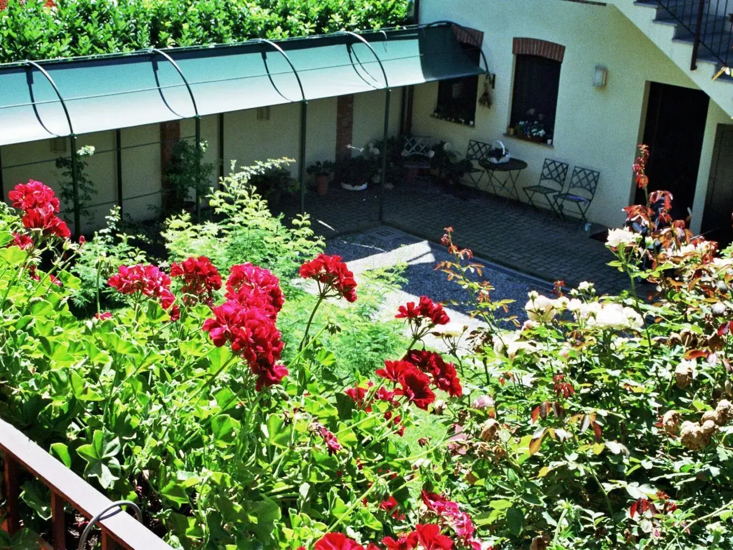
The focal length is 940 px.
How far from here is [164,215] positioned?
12.7 meters

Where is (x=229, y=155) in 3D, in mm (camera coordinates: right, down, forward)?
(-2046, -1784, 13967)

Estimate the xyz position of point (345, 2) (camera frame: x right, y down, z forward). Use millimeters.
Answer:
(-341, -4336, 14935)

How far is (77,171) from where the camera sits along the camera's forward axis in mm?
10917

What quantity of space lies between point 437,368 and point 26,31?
9.80m

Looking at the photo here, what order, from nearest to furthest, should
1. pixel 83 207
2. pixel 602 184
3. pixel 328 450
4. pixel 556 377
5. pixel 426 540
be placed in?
pixel 426 540
pixel 328 450
pixel 556 377
pixel 83 207
pixel 602 184

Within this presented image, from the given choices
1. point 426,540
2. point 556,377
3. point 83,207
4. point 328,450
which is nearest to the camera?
point 426,540

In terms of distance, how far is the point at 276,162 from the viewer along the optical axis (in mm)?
10788

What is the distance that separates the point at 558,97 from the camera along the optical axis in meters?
14.0

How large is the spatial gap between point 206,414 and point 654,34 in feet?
36.9

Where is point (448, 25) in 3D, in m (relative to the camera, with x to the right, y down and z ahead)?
(1.34, -4.06, 15.29)

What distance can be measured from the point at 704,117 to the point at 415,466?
11182mm

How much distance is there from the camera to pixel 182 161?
12.5 m

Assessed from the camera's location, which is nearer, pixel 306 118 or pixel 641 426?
pixel 641 426

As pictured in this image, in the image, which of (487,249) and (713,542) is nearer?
(713,542)

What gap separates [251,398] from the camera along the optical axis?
8.17 ft

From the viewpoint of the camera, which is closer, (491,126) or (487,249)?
(487,249)

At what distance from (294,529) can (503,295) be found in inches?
359

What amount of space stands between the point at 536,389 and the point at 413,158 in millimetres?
12813

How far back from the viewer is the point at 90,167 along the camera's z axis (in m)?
12.2

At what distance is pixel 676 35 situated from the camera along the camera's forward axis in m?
12.0

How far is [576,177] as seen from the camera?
1398cm

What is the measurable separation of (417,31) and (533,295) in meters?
12.2
